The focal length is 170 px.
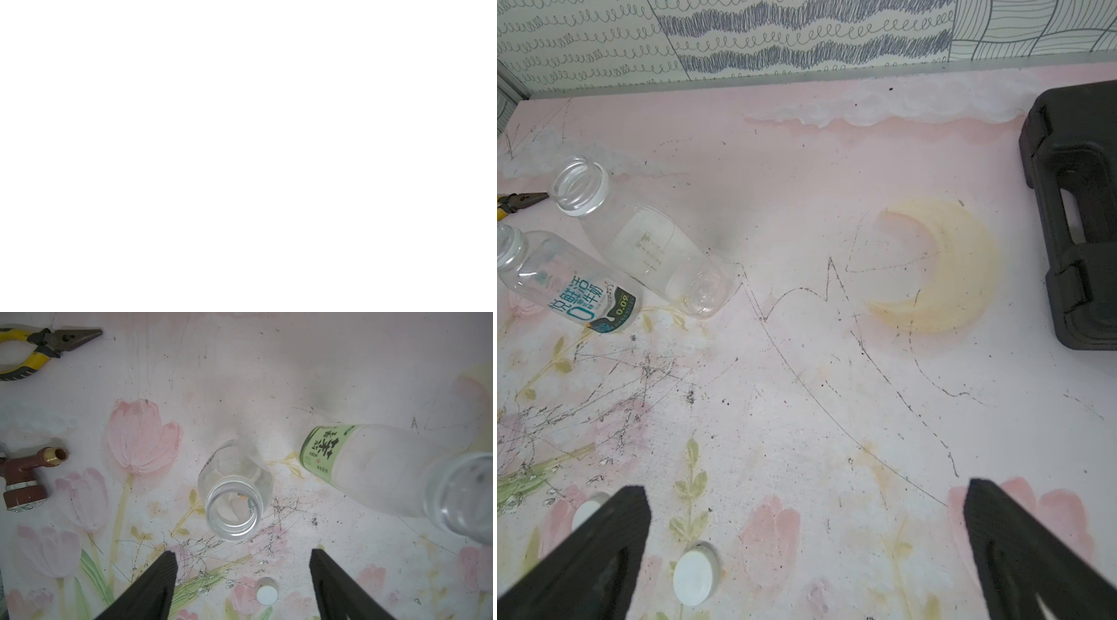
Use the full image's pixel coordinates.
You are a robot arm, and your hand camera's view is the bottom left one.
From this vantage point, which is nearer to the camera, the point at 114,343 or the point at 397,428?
the point at 114,343

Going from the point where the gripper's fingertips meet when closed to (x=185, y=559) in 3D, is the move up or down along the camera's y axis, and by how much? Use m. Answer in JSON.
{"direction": "down", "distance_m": 0.107}

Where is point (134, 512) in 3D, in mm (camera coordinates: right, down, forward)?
(-178, 78, 283)

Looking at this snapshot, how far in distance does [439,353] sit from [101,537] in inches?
23.13

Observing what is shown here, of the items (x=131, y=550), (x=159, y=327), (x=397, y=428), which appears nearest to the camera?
(x=159, y=327)

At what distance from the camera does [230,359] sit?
0.811ft

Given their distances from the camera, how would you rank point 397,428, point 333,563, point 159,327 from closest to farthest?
point 333,563 → point 159,327 → point 397,428

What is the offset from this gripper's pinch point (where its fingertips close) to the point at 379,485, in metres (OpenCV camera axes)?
(0.090, -0.036, 0.019)

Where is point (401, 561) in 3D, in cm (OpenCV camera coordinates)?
(28.1, 16.6, 30.5)

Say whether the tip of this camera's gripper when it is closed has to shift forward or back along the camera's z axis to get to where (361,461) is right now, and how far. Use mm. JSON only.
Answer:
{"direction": "forward", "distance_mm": 33}

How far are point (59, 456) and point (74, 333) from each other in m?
0.161

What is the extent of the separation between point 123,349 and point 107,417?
95 mm

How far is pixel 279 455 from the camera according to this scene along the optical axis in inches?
10.66

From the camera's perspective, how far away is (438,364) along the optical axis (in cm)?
25.2

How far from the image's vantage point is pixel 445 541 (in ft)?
0.981

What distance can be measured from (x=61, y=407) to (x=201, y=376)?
21.2 centimetres

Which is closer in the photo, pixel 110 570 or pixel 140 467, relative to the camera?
pixel 140 467

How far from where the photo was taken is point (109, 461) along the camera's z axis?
0.269 metres

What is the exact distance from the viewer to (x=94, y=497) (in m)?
0.278

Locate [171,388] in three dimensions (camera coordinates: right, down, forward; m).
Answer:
(-0.105, -0.100, 0.252)

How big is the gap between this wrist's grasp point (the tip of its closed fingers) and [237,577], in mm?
253

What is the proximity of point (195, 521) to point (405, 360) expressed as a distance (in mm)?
392

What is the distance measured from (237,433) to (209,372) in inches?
3.56

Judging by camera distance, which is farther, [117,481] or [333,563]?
[117,481]

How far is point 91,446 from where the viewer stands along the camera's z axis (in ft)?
0.867

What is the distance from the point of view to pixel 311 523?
0.291 meters

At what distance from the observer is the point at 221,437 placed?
10.44 inches
